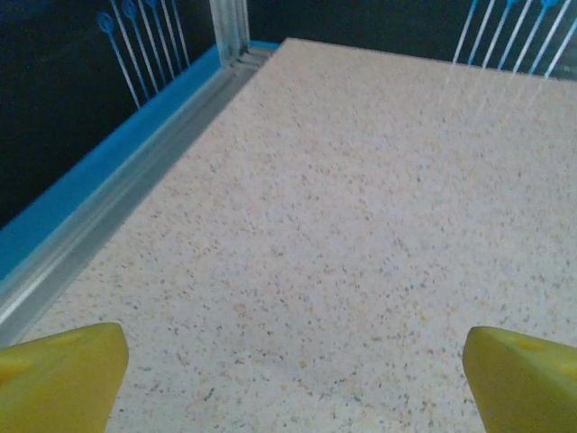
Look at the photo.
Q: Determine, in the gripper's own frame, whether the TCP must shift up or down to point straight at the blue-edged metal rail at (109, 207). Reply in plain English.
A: For pointing at the blue-edged metal rail at (109, 207), the required vertical shift in the end effector's frame is down.
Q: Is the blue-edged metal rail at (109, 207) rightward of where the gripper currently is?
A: Nope.
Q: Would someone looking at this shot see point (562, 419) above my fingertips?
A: Nope.
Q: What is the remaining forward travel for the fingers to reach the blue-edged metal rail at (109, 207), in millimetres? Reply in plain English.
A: The forward offset of the blue-edged metal rail at (109, 207) from the gripper's fingertips along the tool axis is 221 mm.
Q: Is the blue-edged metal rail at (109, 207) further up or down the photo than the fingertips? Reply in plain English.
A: In the photo, the blue-edged metal rail at (109, 207) appears further up.
